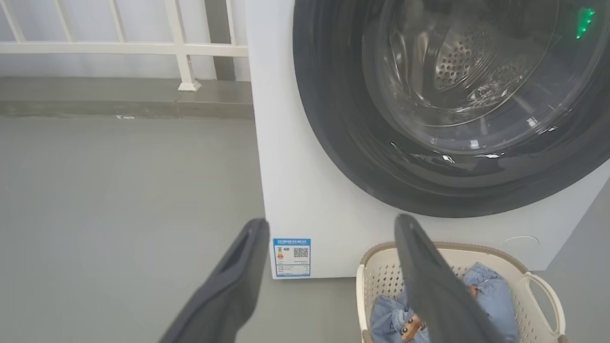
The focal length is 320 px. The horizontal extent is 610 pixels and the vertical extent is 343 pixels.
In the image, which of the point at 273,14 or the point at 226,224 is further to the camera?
the point at 226,224

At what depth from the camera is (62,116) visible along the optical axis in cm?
116.2

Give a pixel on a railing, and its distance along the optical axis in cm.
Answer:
[90,47], 109.1 cm

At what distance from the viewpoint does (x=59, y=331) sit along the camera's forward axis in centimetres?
55.0

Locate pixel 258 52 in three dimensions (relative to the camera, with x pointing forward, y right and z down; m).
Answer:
(0.374, -0.053, -0.138)

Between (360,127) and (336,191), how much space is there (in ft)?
0.392

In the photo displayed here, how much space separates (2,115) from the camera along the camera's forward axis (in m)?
1.185

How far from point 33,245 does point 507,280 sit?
92.4cm

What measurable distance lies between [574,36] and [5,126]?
5.121 ft

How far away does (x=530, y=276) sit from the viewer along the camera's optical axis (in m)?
0.461

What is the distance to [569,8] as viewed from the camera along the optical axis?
1.138ft

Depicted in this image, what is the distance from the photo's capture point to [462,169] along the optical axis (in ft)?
1.421

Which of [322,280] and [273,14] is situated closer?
[273,14]

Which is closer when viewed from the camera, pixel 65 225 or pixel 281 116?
pixel 281 116

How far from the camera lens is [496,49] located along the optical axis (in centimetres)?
40.1

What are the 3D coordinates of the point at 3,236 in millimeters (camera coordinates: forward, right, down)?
(723, -641, 140)

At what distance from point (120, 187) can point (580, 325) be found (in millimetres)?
1064

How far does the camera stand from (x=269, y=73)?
15.17 inches
